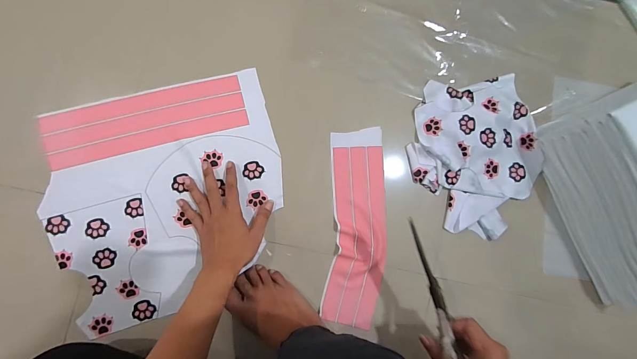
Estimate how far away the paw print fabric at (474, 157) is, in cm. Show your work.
Endpoints: (493, 78), (493, 240)
Physical size ≈ 31.5 cm
Size in the image = 240 - 78 = 162 px
Focal length ≈ 320 px
Distance from the camera = focal length × physical size / size in the image = 320 × 31.5 / 162 = 62.2 cm
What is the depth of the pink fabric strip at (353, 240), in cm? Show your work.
Endpoints: (364, 129), (351, 326)
Physical size ≈ 36.8 cm
Size in the image = √((364 - 351)² + (326 - 129)²) = 197 px
Distance from the camera = focal length × physical size / size in the image = 320 × 36.8 / 197 = 59.8 cm
